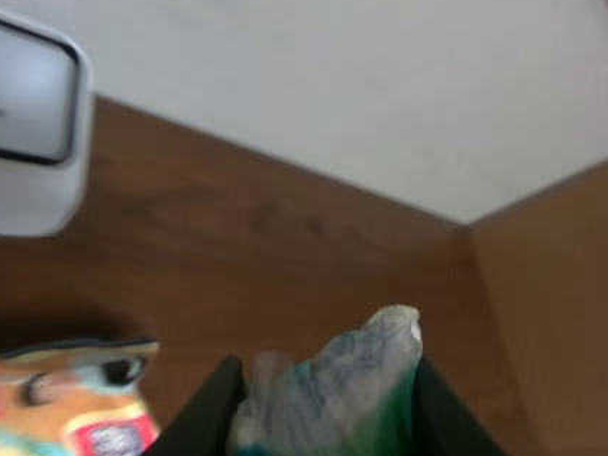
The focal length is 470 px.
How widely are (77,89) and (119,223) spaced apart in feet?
0.39

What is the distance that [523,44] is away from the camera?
472mm

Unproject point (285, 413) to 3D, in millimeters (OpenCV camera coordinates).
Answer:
(-3, 31, 78)

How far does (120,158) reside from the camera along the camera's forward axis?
416 millimetres

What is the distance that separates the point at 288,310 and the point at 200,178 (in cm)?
16.4

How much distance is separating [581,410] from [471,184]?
40.6cm

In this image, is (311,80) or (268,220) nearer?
(311,80)

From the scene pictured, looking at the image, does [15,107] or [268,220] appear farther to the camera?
[268,220]

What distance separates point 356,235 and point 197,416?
1.925 feet

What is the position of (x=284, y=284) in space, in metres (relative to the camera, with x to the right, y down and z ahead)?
(-0.021, 0.060, 0.507)

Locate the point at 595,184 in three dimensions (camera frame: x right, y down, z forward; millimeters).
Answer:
(491, -73, 779)

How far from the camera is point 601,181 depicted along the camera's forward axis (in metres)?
0.77

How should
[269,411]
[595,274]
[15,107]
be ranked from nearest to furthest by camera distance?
[269,411], [15,107], [595,274]

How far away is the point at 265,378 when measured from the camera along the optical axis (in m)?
0.09

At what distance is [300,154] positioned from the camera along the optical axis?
22.85 inches

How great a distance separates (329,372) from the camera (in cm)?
8.1

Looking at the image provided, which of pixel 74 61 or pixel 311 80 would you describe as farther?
pixel 311 80

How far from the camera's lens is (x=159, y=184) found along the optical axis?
438 millimetres

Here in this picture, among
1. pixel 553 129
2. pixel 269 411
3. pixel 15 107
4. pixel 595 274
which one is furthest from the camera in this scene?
pixel 595 274

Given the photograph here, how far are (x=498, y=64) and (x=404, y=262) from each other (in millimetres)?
325

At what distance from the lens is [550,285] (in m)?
0.81

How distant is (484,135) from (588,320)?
38.0cm

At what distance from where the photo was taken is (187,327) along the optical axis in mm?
400
